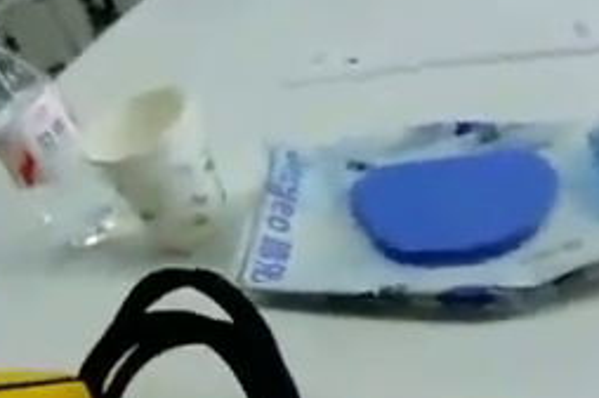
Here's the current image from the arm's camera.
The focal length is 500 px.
With the gripper opened to 4 centimeters, will the white paper cup fit between the fingers?
Answer:
no
distance the white paper cup at (168, 158) and the blue lid at (456, 208)
No need to be exact.
Answer:
around 15 centimeters
What's the depth of the blue lid in this frame? No need to be exact.
Answer:
around 23 centimeters
